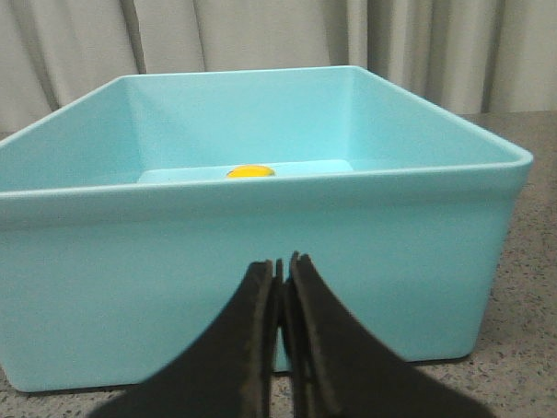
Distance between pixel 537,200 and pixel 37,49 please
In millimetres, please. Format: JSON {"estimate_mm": 657}
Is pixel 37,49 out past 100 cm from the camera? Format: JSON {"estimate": false}
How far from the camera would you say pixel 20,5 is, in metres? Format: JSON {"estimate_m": 0.614}
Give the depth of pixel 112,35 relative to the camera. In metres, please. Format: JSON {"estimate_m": 0.611}
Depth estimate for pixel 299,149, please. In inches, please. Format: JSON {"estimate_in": 19.0}
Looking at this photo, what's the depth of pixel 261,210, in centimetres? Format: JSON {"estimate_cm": 17.4}
